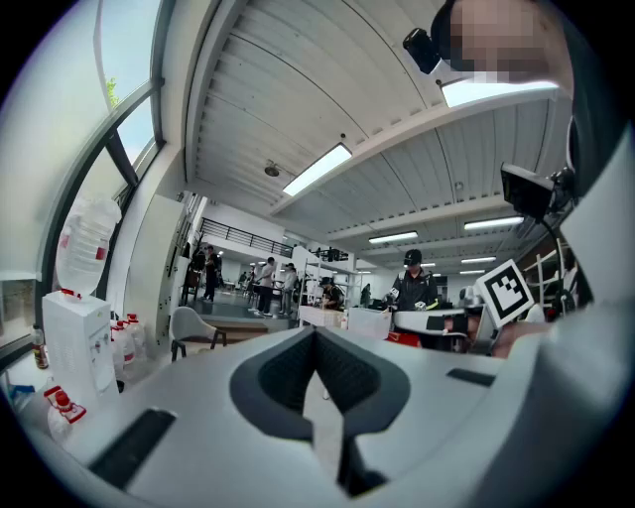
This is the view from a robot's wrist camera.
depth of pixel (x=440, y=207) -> Approximately 93.1 inches.
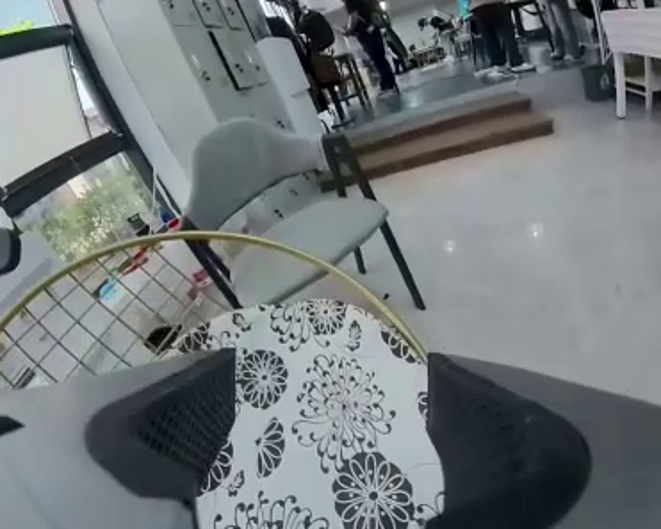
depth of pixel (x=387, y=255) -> Approximately 47.8 inches.
